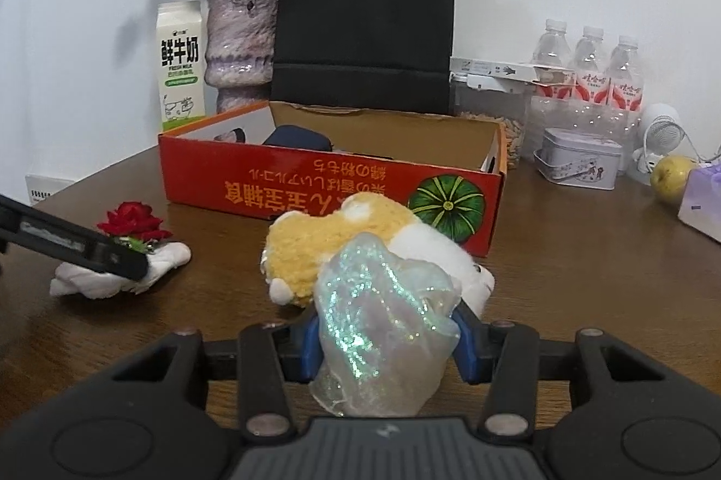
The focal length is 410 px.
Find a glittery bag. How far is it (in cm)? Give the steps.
Location: (380, 316)
Edge pixels: (318, 322), (458, 328)
Size in pixels = sqrt((458 - 318)**2 + (328 - 322)**2) = 140 px
Actual size ~ 3.9 cm
Distance = focal length * actual size / size in pixels = 410 * 3.9 / 140 = 11.4 cm
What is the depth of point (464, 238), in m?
0.311
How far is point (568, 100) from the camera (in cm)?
54.6
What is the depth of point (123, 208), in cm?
26.7
